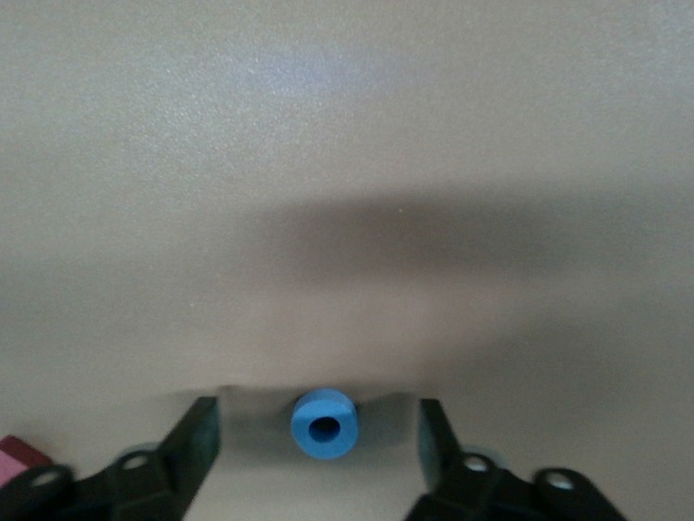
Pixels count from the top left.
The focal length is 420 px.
**Question:** How far does the camera sit from the surface at (189,307)?
**Answer:** About 153 millimetres

**Question:** Tell me which of the surface at (309,278) and the surface at (91,481) is more distant from the lens.
**Answer:** The surface at (309,278)

**Question:** Camera-to-surface at (657,181) range?
**Answer:** About 141 millimetres

**Question:** From this vantage point, how far off is the surface at (288,81)?
**Answer:** About 137 millimetres

**Question:** In three-dimensional space, how far apart are the surface at (657,181) and the surface at (91,481)?
**Answer:** About 195 millimetres

**Question:** depth of the surface at (540,241)
**Answer:** About 146 millimetres

**Question:** Estimate the distance between the camera and the surface at (325,140).
**Answer:** About 141 millimetres

